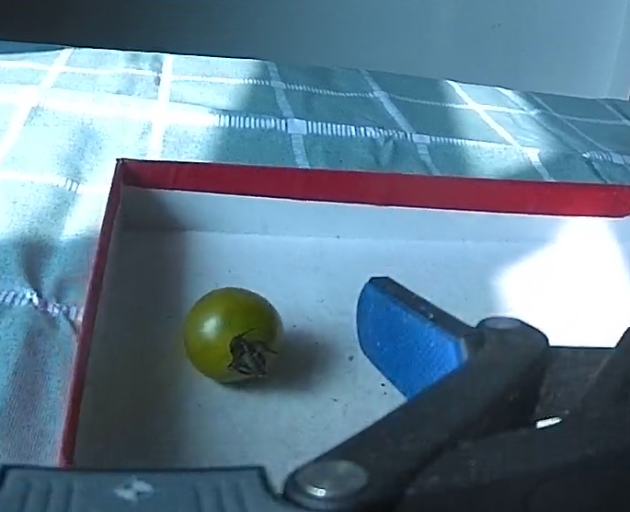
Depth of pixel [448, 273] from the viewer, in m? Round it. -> Looks like 0.33 meters.
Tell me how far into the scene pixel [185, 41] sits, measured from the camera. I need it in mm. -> 1133 millimeters, roughly.
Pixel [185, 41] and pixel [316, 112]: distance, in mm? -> Best guess: 715 millimeters.
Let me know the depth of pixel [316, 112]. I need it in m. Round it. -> That's 0.51 meters.
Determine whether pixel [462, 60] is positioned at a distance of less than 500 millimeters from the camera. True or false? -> false
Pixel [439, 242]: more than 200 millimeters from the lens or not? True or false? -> true
